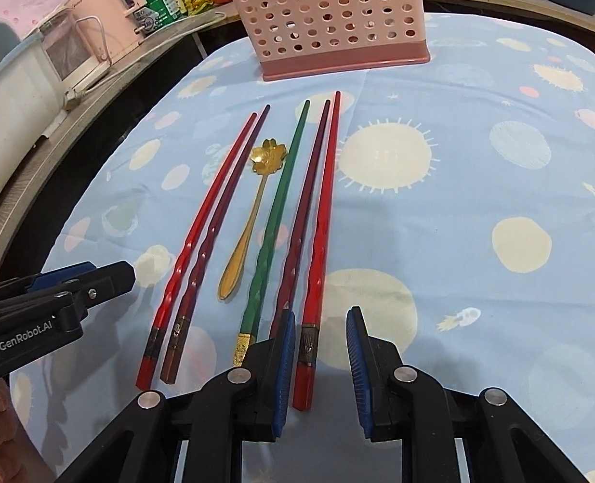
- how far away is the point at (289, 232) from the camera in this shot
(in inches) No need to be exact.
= 7
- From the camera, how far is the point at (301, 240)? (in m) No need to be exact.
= 0.17
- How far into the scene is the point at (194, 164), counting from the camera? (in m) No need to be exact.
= 0.25
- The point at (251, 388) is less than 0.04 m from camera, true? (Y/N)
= N.
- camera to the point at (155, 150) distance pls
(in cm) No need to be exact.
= 29
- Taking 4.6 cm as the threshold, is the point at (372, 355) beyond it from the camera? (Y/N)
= Y.
